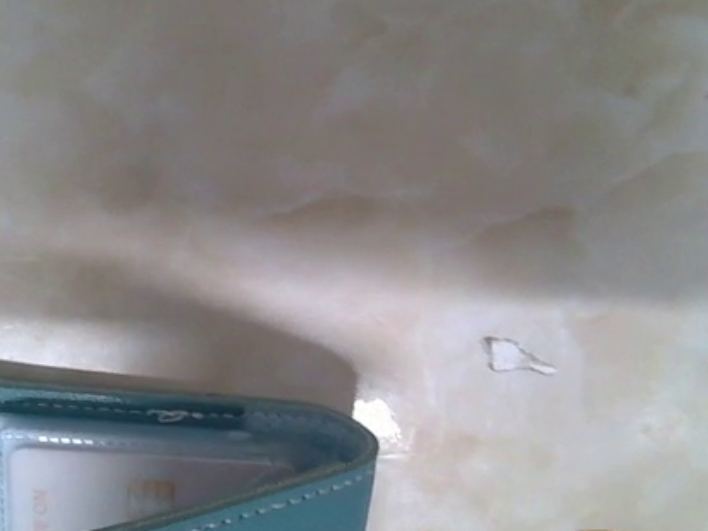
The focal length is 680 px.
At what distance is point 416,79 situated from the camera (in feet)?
0.40

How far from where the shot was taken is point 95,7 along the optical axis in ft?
0.36

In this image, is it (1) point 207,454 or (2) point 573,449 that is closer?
(1) point 207,454

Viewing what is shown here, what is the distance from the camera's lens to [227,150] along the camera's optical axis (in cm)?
12.0

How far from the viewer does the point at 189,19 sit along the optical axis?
0.373 feet

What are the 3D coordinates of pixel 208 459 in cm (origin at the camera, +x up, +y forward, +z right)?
(-3.8, 12.7, -2.8)

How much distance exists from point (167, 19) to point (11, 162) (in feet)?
0.12

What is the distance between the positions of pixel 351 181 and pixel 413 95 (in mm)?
18

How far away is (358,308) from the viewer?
0.13 m

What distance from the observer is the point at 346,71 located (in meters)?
0.12

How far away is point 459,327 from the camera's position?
0.447 feet

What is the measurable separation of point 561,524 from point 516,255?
65 millimetres

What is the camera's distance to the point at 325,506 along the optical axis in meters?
0.11

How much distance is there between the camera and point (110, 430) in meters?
0.12

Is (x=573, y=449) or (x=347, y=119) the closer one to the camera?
(x=347, y=119)

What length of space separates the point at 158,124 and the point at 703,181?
0.10 meters

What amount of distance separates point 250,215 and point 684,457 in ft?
0.35

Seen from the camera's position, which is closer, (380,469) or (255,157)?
(255,157)

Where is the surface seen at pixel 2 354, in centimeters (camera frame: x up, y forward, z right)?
(-1.7, 12.4, -6.8)

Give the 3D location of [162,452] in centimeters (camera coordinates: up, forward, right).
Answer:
(-3.6, 12.6, -3.7)
